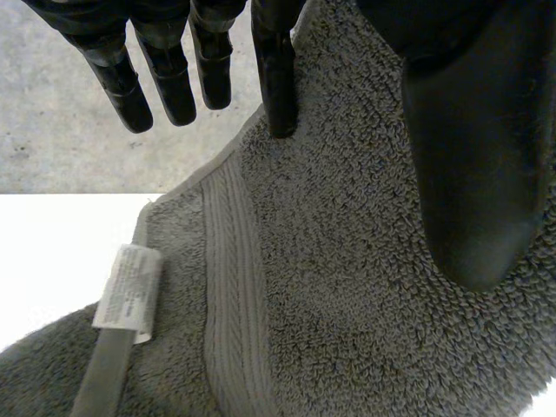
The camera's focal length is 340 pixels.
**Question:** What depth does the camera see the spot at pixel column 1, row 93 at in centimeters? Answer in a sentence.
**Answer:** The distance from the camera to the spot at pixel column 1, row 93 is 52.4cm.

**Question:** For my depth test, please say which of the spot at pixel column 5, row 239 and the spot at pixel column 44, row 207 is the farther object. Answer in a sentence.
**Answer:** Out of the spot at pixel column 5, row 239 and the spot at pixel column 44, row 207, the one further from the camera is the spot at pixel column 44, row 207.

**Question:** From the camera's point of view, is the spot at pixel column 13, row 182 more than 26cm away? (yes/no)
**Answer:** Yes

